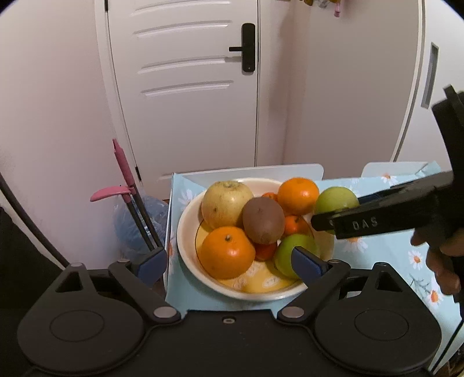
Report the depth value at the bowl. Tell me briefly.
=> In camera coordinates, the bowl has a depth of 24.0 centimeters.
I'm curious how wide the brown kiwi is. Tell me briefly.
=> The estimated width of the brown kiwi is 4.7 centimeters.
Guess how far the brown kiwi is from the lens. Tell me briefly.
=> The brown kiwi lies at roughly 23.2 centimeters from the camera.
